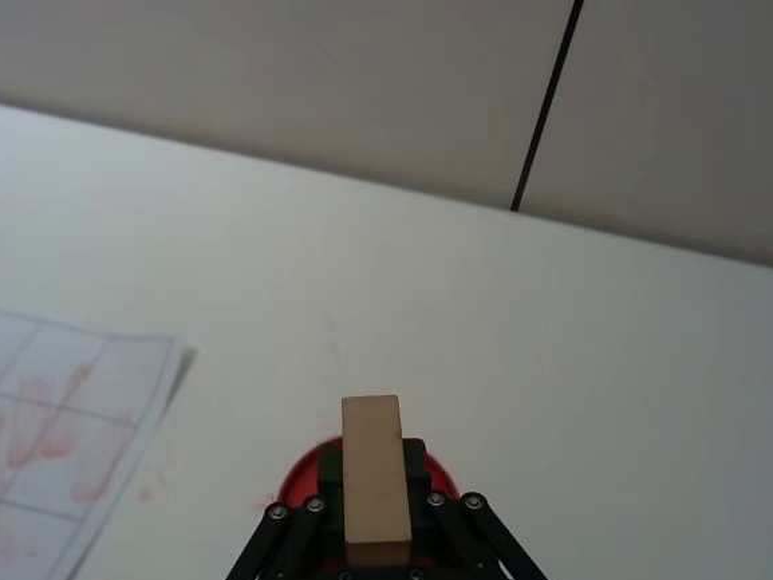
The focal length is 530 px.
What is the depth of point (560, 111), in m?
0.30
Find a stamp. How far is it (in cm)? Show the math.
Position in the image: (374, 461)
Edges: (343, 482), (406, 479)
Span in the image = √((406 − 343)² + (482 − 479)²) = 63 px
Real span ≈ 1.7 cm
Depth = focal length × real span / span in the image = 530 × 1.7 / 63 = 14.3 cm
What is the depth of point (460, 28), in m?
0.29
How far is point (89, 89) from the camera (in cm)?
37.6
